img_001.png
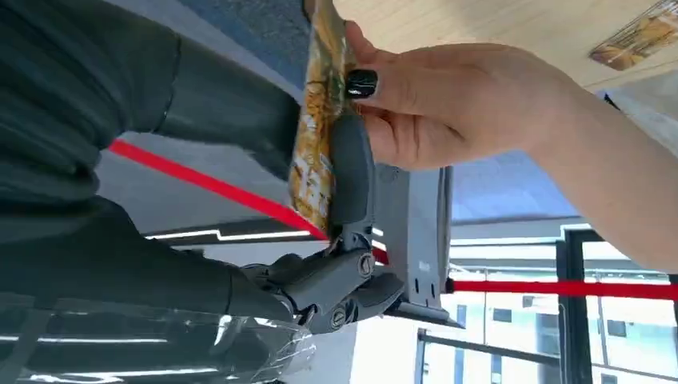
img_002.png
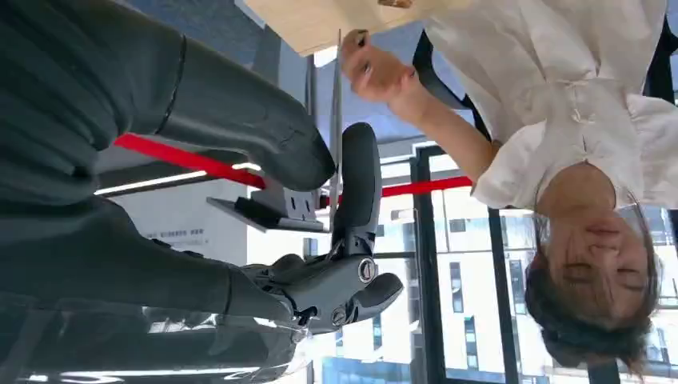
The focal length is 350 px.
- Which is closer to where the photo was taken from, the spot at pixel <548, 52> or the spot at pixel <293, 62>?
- The spot at pixel <548, 52>.
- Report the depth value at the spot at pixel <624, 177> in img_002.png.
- 22.0 inches.
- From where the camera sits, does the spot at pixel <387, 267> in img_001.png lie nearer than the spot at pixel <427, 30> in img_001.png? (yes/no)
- No.
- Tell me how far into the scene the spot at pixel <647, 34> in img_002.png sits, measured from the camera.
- 23.2 inches.
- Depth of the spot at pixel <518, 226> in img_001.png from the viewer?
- 121.0 inches.
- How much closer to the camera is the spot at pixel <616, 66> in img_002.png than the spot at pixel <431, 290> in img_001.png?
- 22.8 inches.
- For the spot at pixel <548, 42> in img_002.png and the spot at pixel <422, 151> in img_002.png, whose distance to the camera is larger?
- The spot at pixel <422, 151> in img_002.png.
